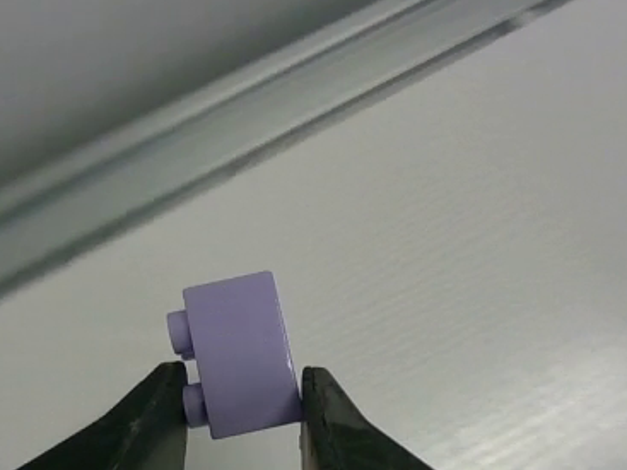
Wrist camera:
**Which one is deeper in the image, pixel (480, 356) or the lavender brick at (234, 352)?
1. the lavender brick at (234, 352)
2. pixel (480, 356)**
2

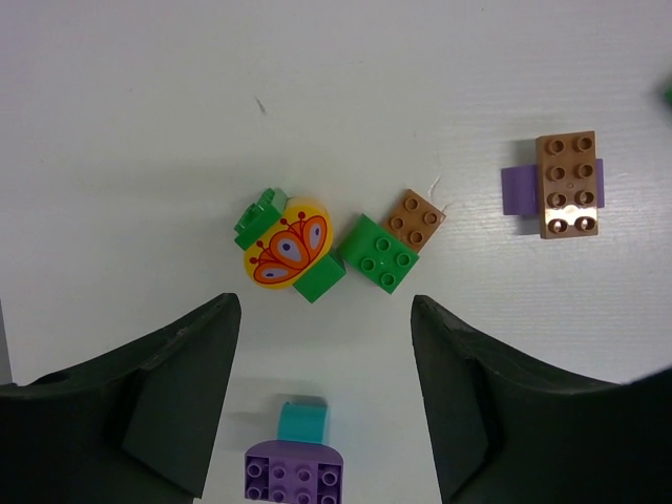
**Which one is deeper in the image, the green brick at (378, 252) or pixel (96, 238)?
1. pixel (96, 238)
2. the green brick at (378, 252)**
1

